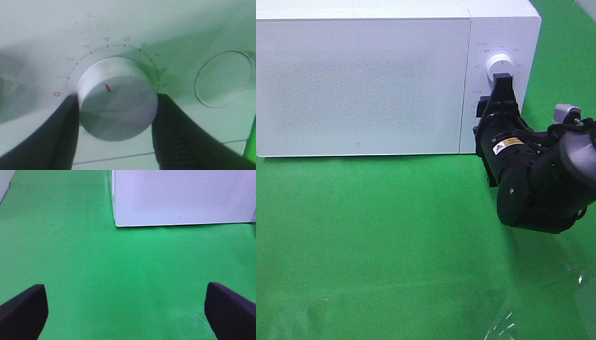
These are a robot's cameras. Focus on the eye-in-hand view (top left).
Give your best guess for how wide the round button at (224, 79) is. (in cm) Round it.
About 3 centimeters
